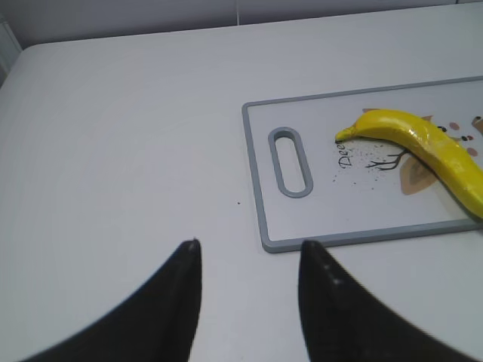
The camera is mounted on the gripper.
lateral move to align with the banana	right by 21.2 cm
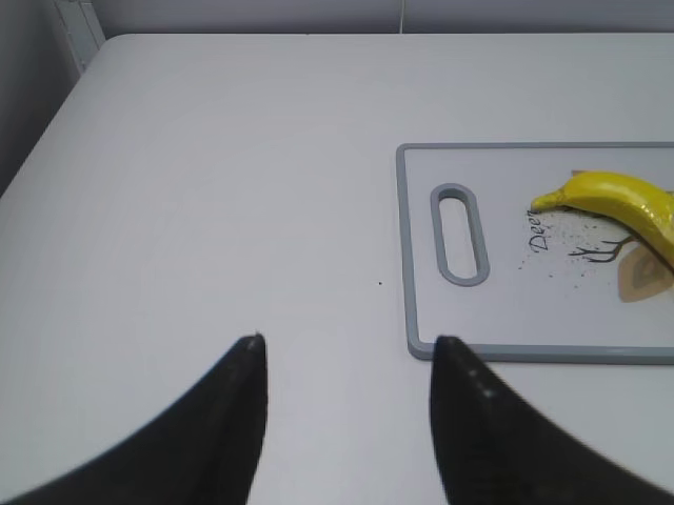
lateral move to align with the banana	right by 22.4 cm
